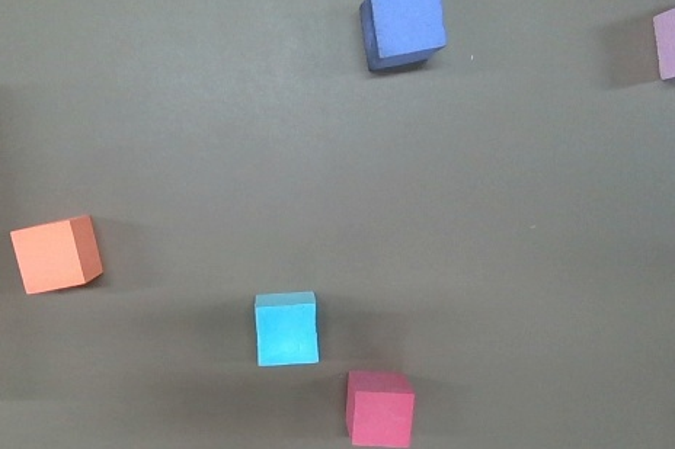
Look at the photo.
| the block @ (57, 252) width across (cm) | 7.7 |
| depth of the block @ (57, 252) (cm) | 52.9 |
